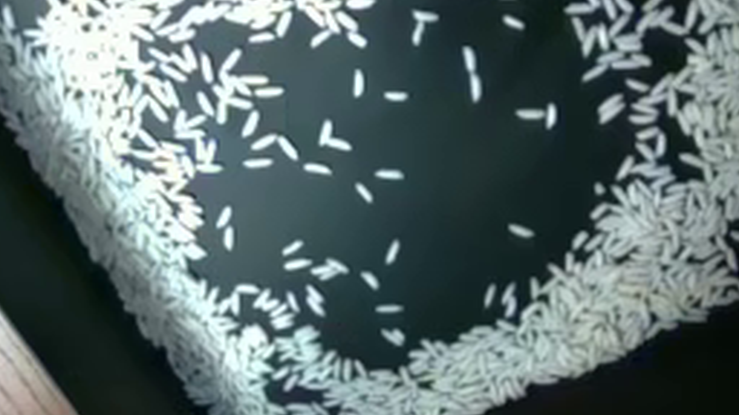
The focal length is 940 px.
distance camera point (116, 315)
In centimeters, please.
23.7
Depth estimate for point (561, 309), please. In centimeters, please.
24.9
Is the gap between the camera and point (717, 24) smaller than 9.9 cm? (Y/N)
N.
